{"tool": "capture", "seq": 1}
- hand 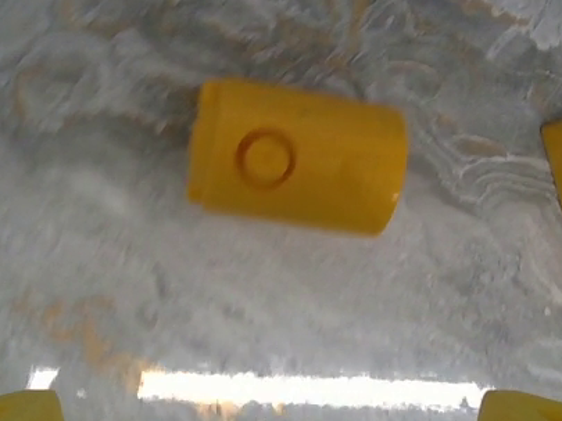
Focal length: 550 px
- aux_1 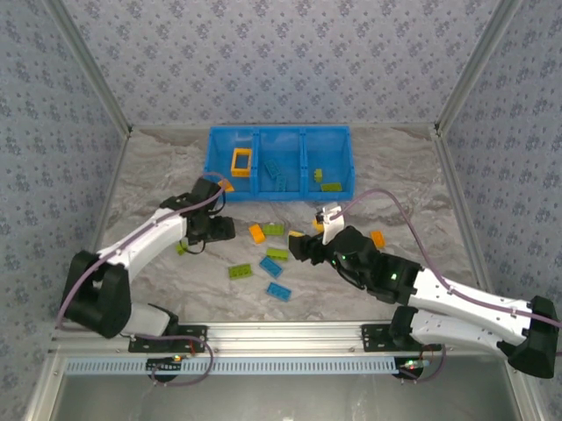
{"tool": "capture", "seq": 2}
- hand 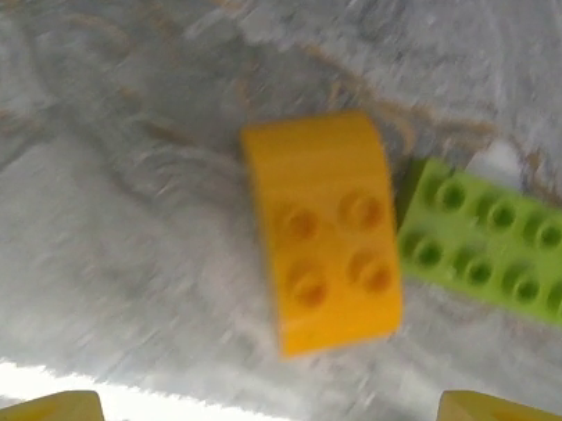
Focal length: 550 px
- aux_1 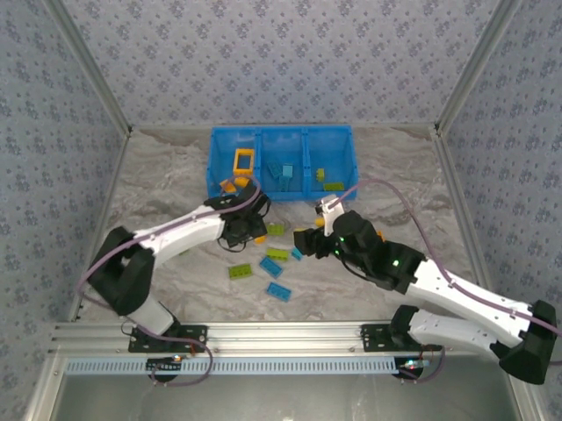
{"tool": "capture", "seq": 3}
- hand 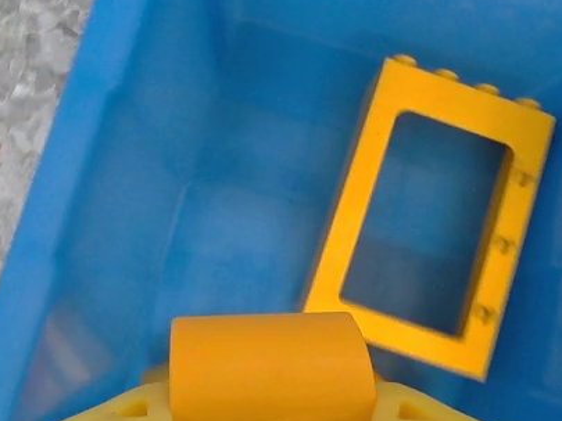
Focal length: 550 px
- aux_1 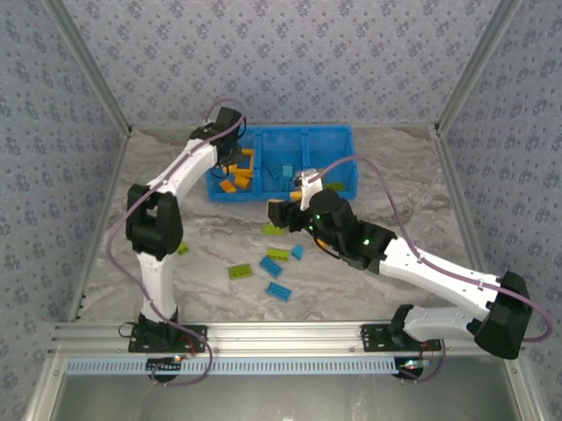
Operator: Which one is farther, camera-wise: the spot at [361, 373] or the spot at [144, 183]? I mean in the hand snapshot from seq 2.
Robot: The spot at [361, 373]
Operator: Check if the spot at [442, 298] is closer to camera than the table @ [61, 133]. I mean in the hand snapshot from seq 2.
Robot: No
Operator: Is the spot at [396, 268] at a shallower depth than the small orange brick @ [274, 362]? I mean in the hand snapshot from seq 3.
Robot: No
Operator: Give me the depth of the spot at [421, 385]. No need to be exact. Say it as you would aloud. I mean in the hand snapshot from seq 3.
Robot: Two hundred eleven millimetres
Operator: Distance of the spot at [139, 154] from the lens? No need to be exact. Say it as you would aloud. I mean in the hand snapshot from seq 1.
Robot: One hundred forty-four millimetres
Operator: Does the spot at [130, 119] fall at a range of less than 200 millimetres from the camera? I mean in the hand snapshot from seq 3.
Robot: Yes
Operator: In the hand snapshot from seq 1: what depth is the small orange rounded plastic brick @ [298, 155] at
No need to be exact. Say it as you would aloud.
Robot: One hundred twenty millimetres
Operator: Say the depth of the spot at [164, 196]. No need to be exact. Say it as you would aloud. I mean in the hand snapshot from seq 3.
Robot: One hundred ninety-two millimetres
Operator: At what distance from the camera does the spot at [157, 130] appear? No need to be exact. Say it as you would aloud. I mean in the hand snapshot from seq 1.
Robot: One hundred forty-three millimetres
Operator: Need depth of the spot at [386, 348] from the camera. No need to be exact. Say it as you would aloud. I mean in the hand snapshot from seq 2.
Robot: One hundred sixty millimetres
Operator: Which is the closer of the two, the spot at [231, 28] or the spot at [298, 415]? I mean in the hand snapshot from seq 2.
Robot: The spot at [231, 28]
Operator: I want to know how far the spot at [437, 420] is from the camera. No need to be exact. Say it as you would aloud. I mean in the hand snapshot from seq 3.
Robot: Seventy-five millimetres
